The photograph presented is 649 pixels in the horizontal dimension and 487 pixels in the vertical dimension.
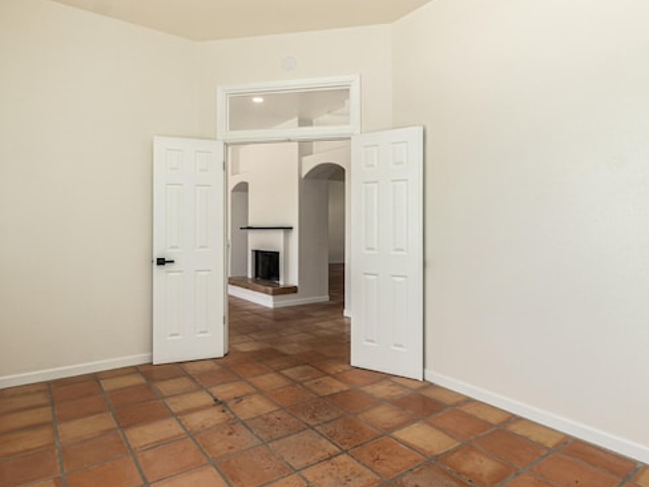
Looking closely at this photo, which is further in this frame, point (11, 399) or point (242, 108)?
point (242, 108)

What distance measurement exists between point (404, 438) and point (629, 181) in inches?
74.1

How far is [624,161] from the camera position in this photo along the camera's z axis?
2341 millimetres

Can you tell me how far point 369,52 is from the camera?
3757 millimetres

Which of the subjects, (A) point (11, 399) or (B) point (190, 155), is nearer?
(A) point (11, 399)

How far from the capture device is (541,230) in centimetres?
272

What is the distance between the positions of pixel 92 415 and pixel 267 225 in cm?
461

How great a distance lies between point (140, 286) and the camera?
3747 millimetres

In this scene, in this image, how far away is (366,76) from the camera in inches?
148

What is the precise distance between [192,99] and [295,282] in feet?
11.5

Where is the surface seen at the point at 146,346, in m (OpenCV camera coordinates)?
(-1.61, 0.93, 3.79)

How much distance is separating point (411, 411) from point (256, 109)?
14.8 feet

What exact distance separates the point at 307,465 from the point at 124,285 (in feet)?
7.69

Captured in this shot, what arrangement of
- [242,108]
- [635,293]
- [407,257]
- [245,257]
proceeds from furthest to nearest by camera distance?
[245,257] → [242,108] → [407,257] → [635,293]

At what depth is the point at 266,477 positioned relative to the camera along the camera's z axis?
6.90 ft

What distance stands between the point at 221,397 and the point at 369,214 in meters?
1.87

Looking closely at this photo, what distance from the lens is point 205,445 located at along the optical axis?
240 centimetres

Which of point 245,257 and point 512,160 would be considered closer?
point 512,160

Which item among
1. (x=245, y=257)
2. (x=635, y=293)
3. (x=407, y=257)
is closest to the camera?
(x=635, y=293)

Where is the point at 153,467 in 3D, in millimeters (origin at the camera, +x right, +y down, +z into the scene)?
(-877, 1145, 2163)

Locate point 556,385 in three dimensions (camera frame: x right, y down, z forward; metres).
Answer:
(1.41, 0.86, 2.68)

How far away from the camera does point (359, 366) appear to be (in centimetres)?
376

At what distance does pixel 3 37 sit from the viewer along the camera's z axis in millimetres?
3061
